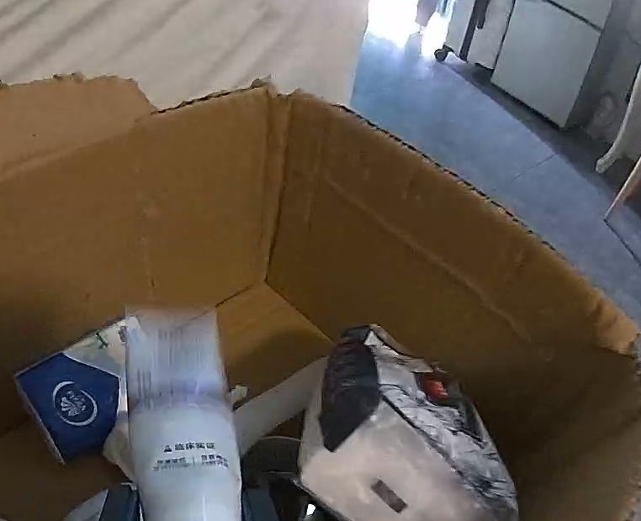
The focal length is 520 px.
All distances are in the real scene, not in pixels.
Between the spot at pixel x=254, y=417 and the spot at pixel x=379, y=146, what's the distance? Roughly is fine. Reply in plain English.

A string stretched from the spot at pixel x=254, y=417 to the spot at pixel x=379, y=146 would measure 15 centimetres.

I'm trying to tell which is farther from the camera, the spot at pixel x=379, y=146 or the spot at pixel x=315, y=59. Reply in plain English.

In this photo, of the spot at pixel x=379, y=146 and the spot at pixel x=315, y=59, the more distant one is the spot at pixel x=315, y=59.

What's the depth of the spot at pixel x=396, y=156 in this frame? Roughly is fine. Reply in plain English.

The distance between the lens and the spot at pixel x=396, y=156 is 25 centimetres.

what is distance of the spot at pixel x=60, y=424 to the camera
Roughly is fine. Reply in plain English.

Measured from the camera, the spot at pixel x=60, y=424 is 22 centimetres away.

